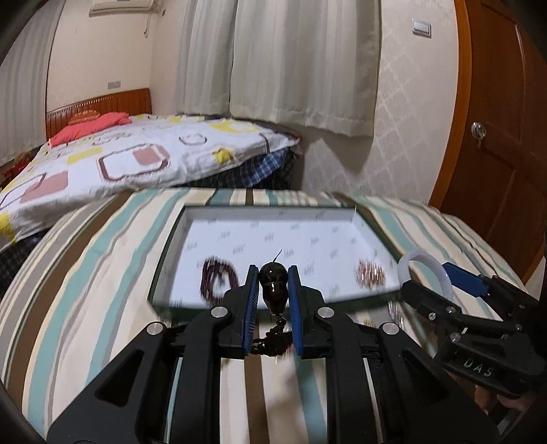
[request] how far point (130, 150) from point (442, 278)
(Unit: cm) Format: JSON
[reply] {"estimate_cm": 88.4}
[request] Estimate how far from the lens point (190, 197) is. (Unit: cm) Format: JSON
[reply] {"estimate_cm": 45.3}
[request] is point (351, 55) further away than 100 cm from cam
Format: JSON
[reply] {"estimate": false}
